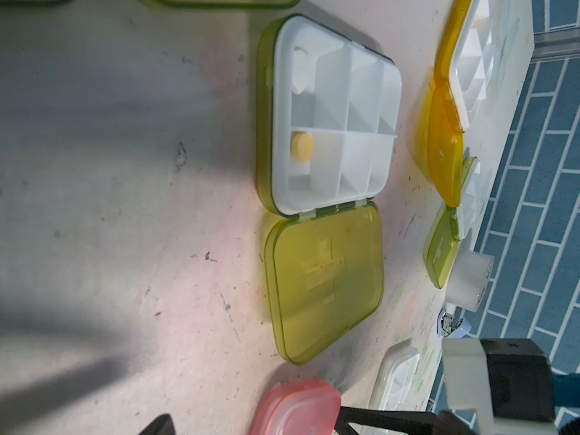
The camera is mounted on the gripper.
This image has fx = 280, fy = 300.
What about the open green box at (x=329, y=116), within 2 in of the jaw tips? No.
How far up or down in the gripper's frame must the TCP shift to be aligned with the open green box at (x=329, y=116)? Up 3.3 in.
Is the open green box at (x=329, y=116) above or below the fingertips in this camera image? Above.
